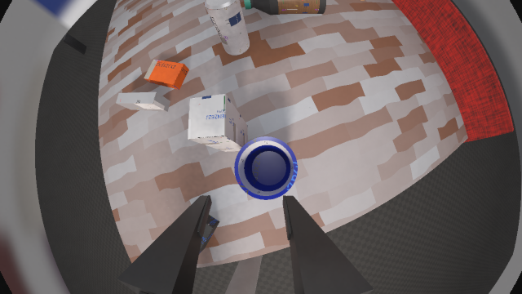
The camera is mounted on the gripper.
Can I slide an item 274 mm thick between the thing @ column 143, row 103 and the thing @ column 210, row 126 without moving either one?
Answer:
no
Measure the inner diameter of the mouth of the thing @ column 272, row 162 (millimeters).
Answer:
65 mm
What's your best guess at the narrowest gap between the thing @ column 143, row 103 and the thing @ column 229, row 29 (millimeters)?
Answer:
152 mm
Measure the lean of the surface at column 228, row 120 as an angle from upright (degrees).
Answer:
1 degree
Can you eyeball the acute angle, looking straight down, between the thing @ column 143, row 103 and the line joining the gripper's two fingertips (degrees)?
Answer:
9 degrees
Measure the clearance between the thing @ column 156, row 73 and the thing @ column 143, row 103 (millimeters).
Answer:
28 mm
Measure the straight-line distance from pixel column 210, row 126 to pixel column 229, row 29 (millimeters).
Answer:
190 mm
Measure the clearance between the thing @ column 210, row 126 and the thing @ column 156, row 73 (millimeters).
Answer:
133 mm
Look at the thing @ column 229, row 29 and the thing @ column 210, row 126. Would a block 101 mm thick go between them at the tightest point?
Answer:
yes
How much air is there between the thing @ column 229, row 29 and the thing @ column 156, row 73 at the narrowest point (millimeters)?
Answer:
85 mm
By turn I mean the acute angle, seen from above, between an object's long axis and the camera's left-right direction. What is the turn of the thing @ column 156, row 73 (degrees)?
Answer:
20 degrees
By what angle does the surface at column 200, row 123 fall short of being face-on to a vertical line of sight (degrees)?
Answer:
0 degrees
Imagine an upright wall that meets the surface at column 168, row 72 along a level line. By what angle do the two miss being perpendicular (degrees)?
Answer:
0 degrees
